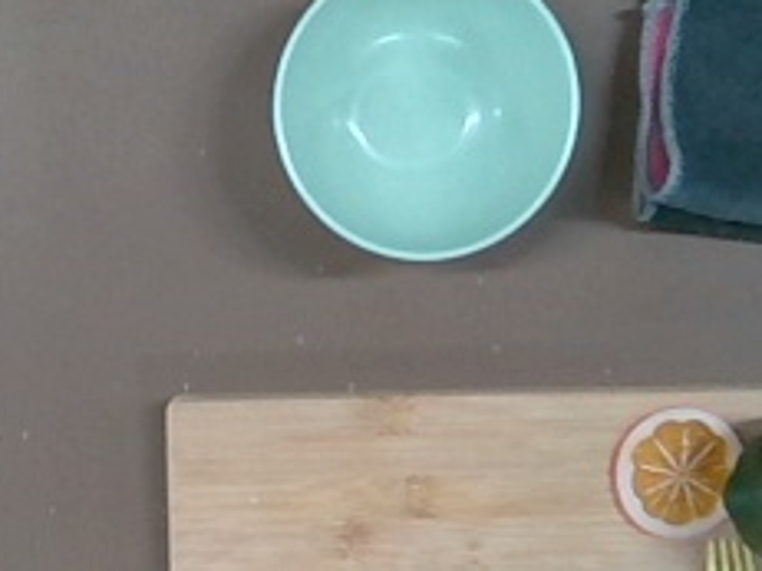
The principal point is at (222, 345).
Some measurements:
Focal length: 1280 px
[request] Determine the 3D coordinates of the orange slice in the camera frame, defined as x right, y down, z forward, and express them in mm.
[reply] (195, 51, 553)
